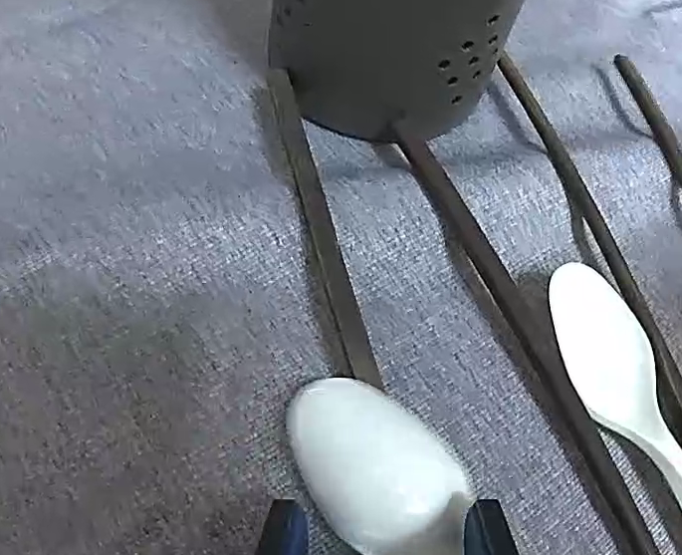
The picture puts the spot at pixel <45, 346> at a depth of 14 centimetres.
The picture puts the spot at pixel <543, 189> at a depth of 18 centimetres.
Comparing the spot at pixel <178, 9> with the spot at pixel <487, 8>, the object at greater depth is the spot at pixel <178, 9>.
Of the spot at pixel <72, 399> and the spot at pixel <67, 47>, the more remote from the camera is the spot at pixel <67, 47>.
The real-world distance between the spot at pixel <67, 47> and the spot at pixel <45, 346> is approximately 11 centimetres.
Relative to the camera, the spot at pixel <75, 546> sits at a depth of 11 centimetres.
